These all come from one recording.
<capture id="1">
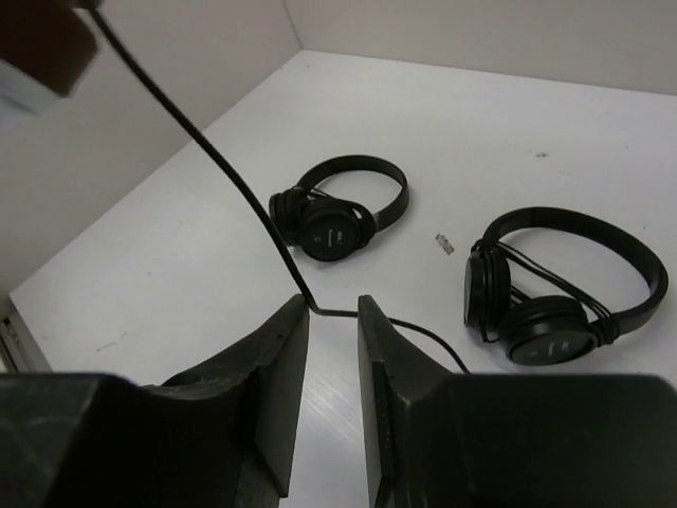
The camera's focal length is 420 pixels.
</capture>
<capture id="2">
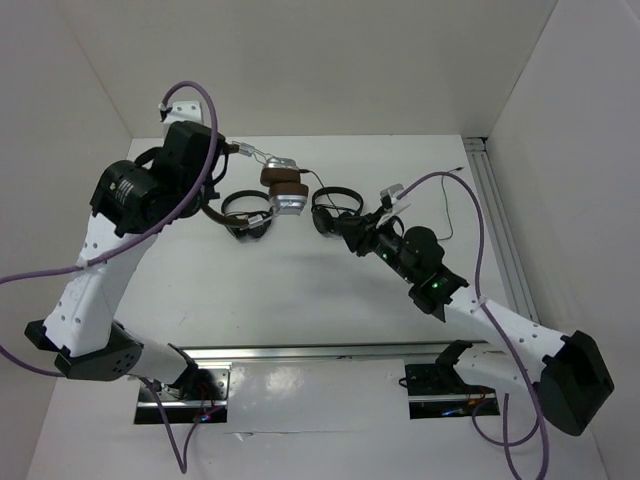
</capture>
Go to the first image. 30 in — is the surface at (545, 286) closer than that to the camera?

Yes

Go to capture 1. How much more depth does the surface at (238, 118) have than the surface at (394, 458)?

27.9 in

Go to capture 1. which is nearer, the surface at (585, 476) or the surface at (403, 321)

The surface at (585, 476)

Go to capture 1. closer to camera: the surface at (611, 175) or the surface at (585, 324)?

The surface at (585, 324)

